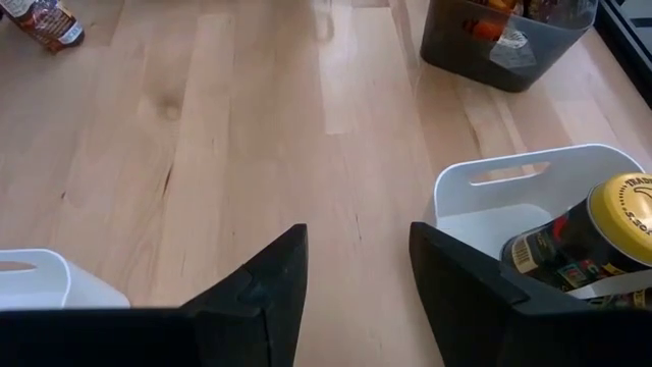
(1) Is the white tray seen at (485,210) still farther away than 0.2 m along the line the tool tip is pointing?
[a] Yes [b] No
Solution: [b]
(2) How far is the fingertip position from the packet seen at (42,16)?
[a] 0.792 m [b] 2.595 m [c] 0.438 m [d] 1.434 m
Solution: [c]
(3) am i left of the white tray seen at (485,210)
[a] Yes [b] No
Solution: [a]
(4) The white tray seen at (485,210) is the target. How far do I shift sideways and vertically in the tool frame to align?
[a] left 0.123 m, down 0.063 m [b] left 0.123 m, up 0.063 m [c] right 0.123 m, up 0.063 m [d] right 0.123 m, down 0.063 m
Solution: [d]
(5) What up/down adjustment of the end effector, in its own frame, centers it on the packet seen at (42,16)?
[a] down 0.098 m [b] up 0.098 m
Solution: [b]
